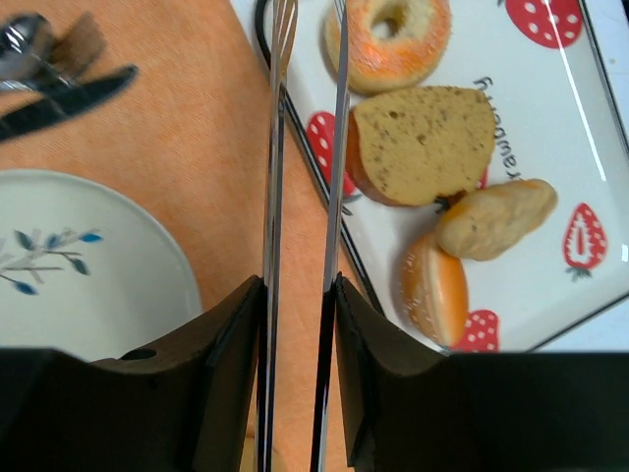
To get to the spot where the bun located at x=432, y=290 is, the bread slice located at x=423, y=143 should go, by the camera's axes, 0.2 cm to the right, 10.8 cm down and 1.7 cm back.
If the robot picked up the strawberry tray located at x=590, y=177, it would carry it to the bun by moving it to the left in the frame.
The move from the strawberry tray located at x=590, y=177 to the bagel located at x=388, y=29 in camera left/right, up/down and forward/back is 19.3 cm to the left, 9.5 cm up and 6.5 cm back.
